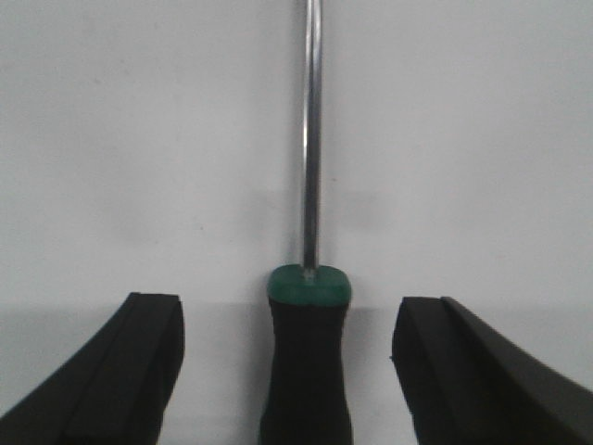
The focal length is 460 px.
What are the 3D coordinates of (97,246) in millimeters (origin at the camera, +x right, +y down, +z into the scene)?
(-62, 12, 145)

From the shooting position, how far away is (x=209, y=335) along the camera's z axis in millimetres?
154

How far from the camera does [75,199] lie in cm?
14.2

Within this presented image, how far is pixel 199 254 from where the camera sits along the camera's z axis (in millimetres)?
148

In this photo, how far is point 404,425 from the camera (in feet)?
0.55

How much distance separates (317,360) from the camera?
130mm

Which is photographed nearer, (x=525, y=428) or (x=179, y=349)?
(x=525, y=428)

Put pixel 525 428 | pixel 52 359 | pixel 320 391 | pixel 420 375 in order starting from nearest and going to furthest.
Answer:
pixel 525 428 → pixel 420 375 → pixel 320 391 → pixel 52 359

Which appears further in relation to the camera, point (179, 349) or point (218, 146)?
point (218, 146)

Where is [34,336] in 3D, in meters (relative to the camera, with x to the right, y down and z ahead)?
(-0.084, 0.041, 0.149)

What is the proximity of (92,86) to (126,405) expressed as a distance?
0.315 feet

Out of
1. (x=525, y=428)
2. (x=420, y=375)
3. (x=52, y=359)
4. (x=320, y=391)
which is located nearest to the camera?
(x=525, y=428)

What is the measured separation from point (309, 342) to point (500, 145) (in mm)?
88

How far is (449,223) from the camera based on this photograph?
0.15 metres

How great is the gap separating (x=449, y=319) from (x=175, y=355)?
0.06 metres

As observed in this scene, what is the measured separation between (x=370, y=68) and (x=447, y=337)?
84 millimetres

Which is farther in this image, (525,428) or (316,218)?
(316,218)

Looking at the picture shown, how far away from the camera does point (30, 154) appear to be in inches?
5.45

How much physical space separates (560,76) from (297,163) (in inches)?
3.49

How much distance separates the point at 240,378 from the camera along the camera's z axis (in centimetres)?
15.8

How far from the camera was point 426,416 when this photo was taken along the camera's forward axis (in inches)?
3.50

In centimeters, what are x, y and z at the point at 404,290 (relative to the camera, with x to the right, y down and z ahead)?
(3.7, 2.8, 15.7)
